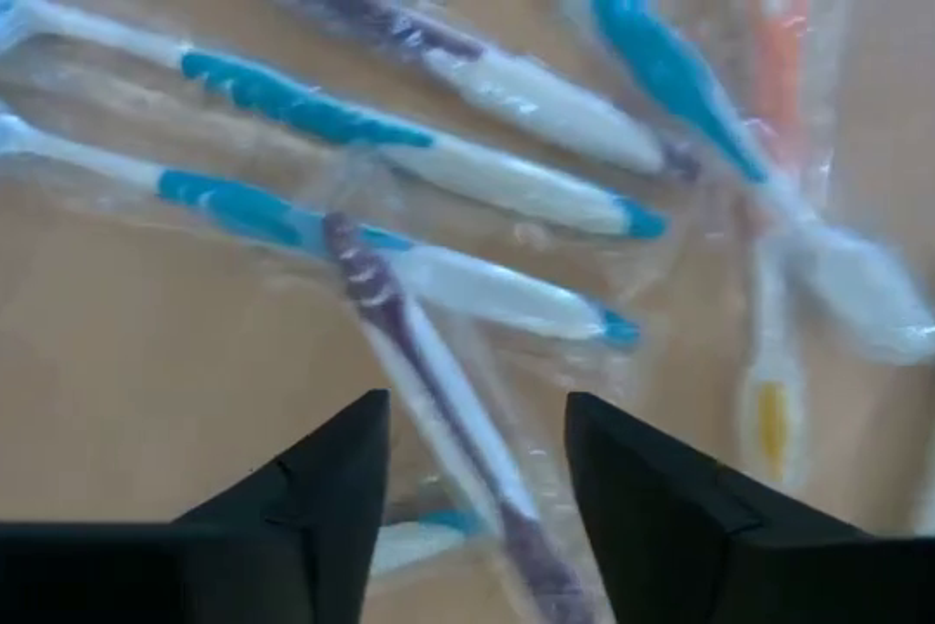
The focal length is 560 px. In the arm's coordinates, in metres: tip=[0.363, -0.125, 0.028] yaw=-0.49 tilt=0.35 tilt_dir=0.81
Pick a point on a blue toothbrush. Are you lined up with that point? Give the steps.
Blue toothbrush: pixel (859, 279)
Going straight down, the gripper lands at: (462, 402)
Error right in the image ~ 0.091 m
Error up in the image ~ 0.027 m
Image right, in the arm's axes = (cos(yaw), sin(yaw)) = (cos(-0.49), sin(-0.49)) = (0.882, -0.471)
Image up, in the arm's axes = (-sin(yaw), cos(yaw)) = (0.471, 0.882)
Move = error right * image right + error up * image up = 0.091 * (0.882, -0.471) + 0.027 * (0.471, 0.882) = (0.093, -0.019) m
Goal = tip + move = (0.363, -0.125) + (0.093, -0.019) = (0.456, -0.144) m
Length of the move = sqrt(0.093**2 + (-0.019)**2) = 0.095 m
Lined up (within 0.02 m)? 0.095 >= 0.02, so no
